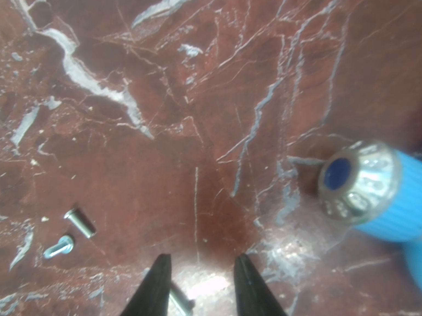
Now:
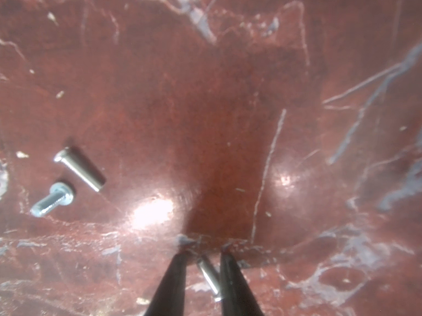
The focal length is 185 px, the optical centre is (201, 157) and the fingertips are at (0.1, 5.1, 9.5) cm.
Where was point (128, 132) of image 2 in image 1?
[110, 194]
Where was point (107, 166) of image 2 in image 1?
[97, 219]
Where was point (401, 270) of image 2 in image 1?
[319, 278]
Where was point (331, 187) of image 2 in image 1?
[240, 212]
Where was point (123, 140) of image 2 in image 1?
[107, 199]
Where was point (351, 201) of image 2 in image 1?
[256, 221]
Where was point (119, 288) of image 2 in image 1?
out of view
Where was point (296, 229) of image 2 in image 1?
[227, 250]
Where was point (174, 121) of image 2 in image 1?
[136, 183]
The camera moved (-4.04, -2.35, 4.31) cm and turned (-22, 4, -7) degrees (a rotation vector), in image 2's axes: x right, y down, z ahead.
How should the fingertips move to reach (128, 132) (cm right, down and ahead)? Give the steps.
Same point in image 1: (110, 194)
Lens distortion: small
Corrected for the turn = (110, 194) rotated by (22, -4, 7) degrees = (93, 109)
Parallax in x = 93 - 128 = -35 px
Pixels from centre = 93 - 201 = -108 px
Depth = (focal length * move right - pixels from centre * move ahead) / parallax = (185 * (-4.04) - (-108) * 4.31) / (-35) = (-747.4 - (-465.48)) / (-35) = -281.92 / (-35) = 8.1 cm
Right of the camera = (x - centre x) * depth / focal length = (128 - 201) * 8.1 / 185 = -3.2 cm
Down from the camera = (y - centre y) * depth / focal length = (132 - 157) * 8.1 / 185 = -1.1 cm
From the fingertips = (right, down, depth) - fingertips = (-3.2, -1.1, 8.1) - (0.1, 5.1, 9.5) = (-3.3, -6.2, -1.4) cm
Between the fingers? no
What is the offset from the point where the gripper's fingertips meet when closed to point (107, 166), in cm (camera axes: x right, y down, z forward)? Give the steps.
Same point in image 1: (97, 219)
Lens distortion: small, but non-square pixels can throw off triangulation
Depth by eye ≈ 8.6 cm
Right of the camera = (x - centre x) * depth / focal length = (107 - 201) * 8.6 / 185 = -4.4 cm
Down from the camera = (y - centre y) * depth / focal length = (166 - 157) * 8.6 / 185 = 0.4 cm
From the fingertips = (right, down, depth) - fingertips = (-4.4, 0.4, 8.6) - (0.1, 5.1, 9.5) = (-4.5, -4.7, -0.9) cm
Between the fingers? no
